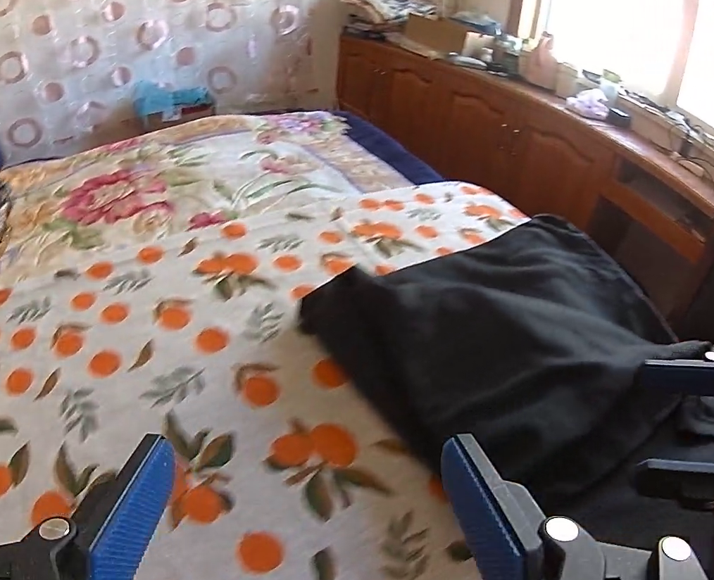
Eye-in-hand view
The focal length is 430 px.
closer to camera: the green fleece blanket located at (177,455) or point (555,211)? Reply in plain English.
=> I don't see the green fleece blanket anywhere in the frame.
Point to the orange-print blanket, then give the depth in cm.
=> (192,353), 24 centimeters
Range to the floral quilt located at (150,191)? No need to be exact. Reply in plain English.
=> From where the picture was taken, the floral quilt located at (150,191) is about 88 centimeters away.
